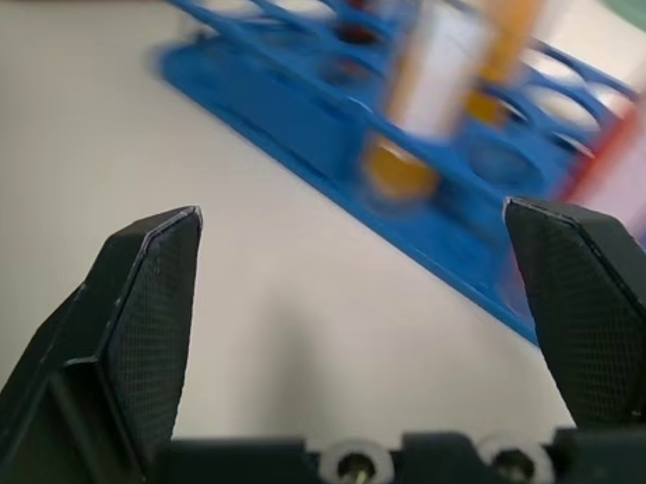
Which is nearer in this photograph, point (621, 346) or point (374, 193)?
point (621, 346)

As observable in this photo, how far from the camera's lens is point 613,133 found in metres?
0.16

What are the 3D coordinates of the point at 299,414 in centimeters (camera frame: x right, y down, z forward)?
(-0.7, 4.8, 15.8)

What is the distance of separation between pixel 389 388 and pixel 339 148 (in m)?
0.09

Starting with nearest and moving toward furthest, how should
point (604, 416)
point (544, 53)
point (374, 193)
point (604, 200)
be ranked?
point (604, 416) < point (604, 200) < point (374, 193) < point (544, 53)

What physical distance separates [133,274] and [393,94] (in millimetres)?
144

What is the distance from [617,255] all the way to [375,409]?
4.09 inches

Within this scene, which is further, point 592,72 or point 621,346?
point 592,72

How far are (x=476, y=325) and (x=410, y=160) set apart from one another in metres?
0.06

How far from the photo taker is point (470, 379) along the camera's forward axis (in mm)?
181

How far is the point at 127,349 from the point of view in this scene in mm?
67

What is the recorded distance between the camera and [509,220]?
107 mm

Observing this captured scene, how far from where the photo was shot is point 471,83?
184 millimetres

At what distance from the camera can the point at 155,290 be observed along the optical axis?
0.255 ft

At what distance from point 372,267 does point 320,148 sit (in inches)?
2.09

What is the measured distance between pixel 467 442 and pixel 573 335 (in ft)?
0.12

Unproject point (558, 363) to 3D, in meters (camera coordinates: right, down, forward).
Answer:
(0.037, 0.019, 0.089)

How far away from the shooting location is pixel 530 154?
0.21 m

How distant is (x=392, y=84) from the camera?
19.6 centimetres

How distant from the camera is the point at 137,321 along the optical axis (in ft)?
0.23

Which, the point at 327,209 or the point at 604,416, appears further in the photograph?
the point at 327,209

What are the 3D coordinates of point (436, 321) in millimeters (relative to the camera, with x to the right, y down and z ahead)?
(39, 27, 196)

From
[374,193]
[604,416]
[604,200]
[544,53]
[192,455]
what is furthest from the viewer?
[544,53]
